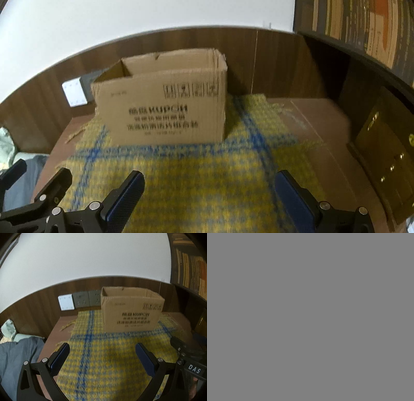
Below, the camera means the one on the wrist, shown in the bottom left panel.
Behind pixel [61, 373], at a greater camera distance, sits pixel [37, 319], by 0.298 m.
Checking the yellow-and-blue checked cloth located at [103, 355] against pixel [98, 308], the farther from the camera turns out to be pixel [98, 308].
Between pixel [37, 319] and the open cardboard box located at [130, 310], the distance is 0.654 m.
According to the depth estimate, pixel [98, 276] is 0.369 m from the camera.
